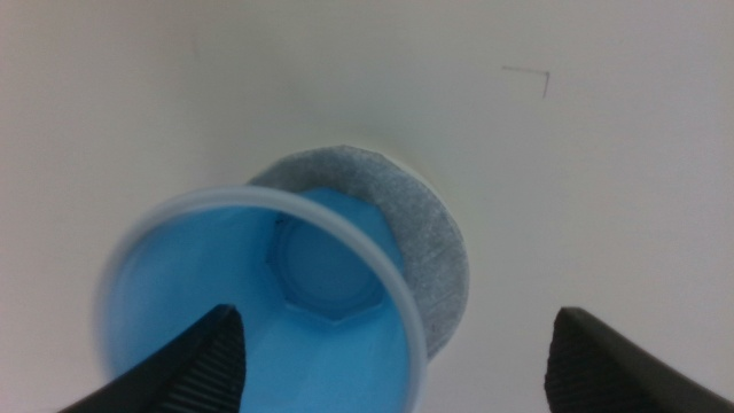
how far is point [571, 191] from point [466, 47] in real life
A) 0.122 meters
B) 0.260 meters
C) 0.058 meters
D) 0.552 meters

C

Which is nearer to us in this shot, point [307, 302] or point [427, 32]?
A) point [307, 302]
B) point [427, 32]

B

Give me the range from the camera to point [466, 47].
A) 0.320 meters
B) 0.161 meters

B

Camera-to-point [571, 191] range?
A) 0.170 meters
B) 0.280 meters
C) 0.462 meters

A

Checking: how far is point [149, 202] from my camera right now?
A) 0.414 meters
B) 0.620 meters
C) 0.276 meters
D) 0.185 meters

D

